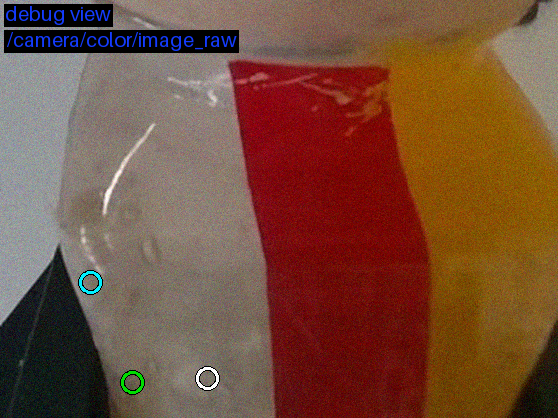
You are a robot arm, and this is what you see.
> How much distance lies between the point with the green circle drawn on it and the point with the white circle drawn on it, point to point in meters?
0.008 meters
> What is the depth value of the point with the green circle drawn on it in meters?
0.067 meters
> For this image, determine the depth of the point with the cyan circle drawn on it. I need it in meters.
0.065 meters
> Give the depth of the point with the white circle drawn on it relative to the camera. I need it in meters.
0.066 meters
